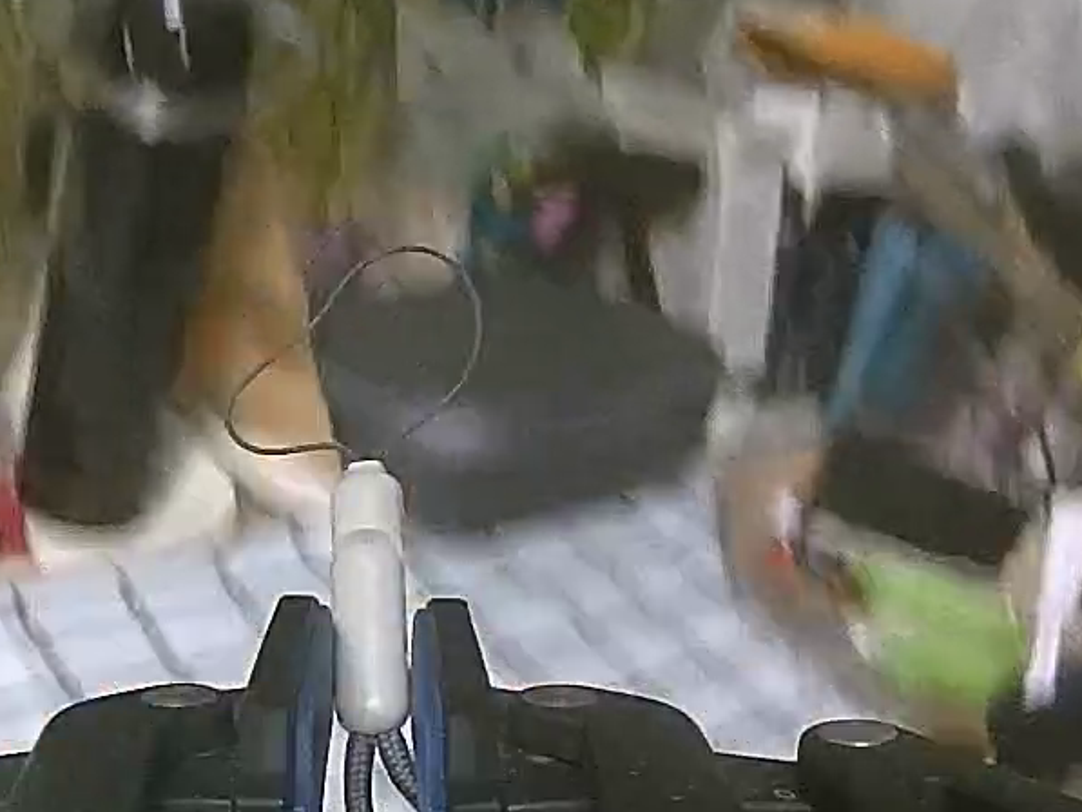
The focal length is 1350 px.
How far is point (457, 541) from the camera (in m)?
0.63
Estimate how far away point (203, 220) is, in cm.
52.5
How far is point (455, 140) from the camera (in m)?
0.83
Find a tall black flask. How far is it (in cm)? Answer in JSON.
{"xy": [162, 44], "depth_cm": 48.1}
